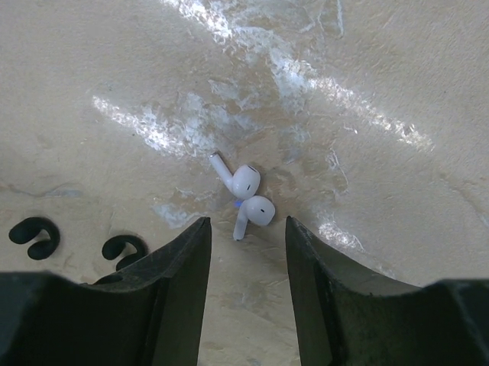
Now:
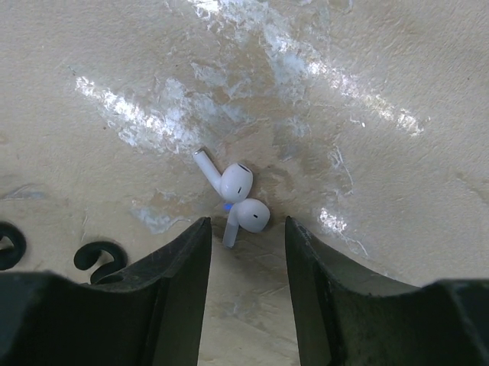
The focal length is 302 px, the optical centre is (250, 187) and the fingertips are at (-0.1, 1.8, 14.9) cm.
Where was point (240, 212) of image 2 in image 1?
[249, 208]
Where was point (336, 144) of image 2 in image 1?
[332, 148]
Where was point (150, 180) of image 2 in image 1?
[171, 180]
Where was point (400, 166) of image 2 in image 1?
[389, 168]
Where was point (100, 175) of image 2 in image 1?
[127, 176]
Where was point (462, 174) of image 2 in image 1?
[445, 175]
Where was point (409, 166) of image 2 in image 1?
[398, 168]
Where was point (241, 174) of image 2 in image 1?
[249, 175]
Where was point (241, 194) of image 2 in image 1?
[249, 191]
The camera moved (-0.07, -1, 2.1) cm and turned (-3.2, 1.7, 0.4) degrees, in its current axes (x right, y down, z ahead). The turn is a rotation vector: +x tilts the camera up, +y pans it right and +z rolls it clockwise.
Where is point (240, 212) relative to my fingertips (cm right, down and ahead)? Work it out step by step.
Match in image 1: (249, 208)
Lens distortion: small
Without the rotation = (249, 208) rotated by (3.2, -1.7, -0.4) degrees = (240, 191)
Disparity in y = 191 - 212 = -21 px
Pixels from centre = 191 - 187 = 4 px
Depth = (focal length × move down - pixels from centre × move ahead) / disparity = (302 × (-1) - 4 × 2.1) / (-21) = (-302 - 8.4) / (-21) = -310.4 / (-21) = 14.8 cm
Right of the camera = (x - centre x) × depth / focal length = (240 - 250) × 14.8 / 302 = -0.5 cm
Down from the camera = (y - centre y) × depth / focal length = (212 - 187) × 14.8 / 302 = 1.2 cm
Offset = (right, down, depth) - fingertips = (-0.5, 1.2, 14.8) - (-0.1, 1.8, 14.9) = (-0.4, -0.6, -0.1) cm
Between the fingers? yes
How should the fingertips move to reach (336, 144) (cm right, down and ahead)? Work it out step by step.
Match in image 1: (332, 148)
Lens distortion: small
Without the rotation = (332, 148) rotated by (3.2, -1.7, -0.4) degrees = (323, 131)
Disparity in x = 323 - 336 = -13 px
Pixels from centre = 323 - 250 = 73 px
Depth = (focal length × move right - pixels from centre × move ahead) / disparity = (302 × (-0.07) - 73 × 2.1) / (-13) = (-21.14 - 153.3) / (-13) = -174.44 / (-13) = 13.4 cm
Right of the camera = (x - centre x) × depth / focal length = (336 - 250) × 13.4 / 302 = 3.8 cm
Down from the camera = (y - centre y) × depth / focal length = (144 - 187) × 13.4 / 302 = -1.9 cm
Offset = (right, down, depth) - fingertips = (3.8, -1.9, 13.4) - (-0.1, 1.8, 14.9) = (3.9, -3.7, -1.5) cm
Between the fingers? no
